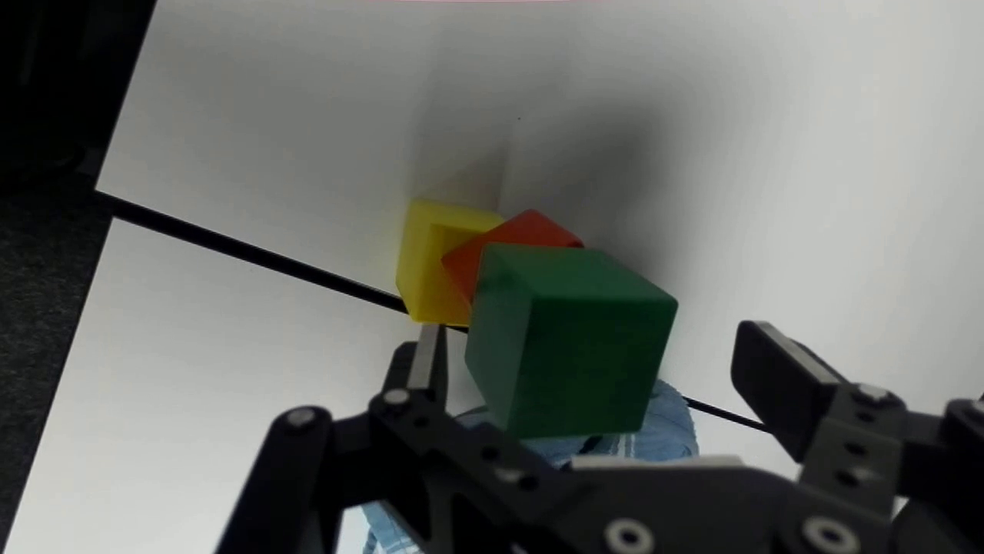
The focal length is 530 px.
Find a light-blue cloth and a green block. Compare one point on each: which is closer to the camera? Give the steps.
Light-blue cloth: pixel (664, 441), depth ≈ 30.6 cm
Green block: pixel (572, 318), depth ≈ 15.7 cm
Compare the depths: 15.7 < 30.6
Answer: green block
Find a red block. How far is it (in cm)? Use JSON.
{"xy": [531, 229], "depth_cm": 22.7}
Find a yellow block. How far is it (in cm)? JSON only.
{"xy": [442, 225], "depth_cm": 23.7}
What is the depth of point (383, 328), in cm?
30.4
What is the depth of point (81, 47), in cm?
75.5
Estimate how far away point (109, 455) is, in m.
0.284
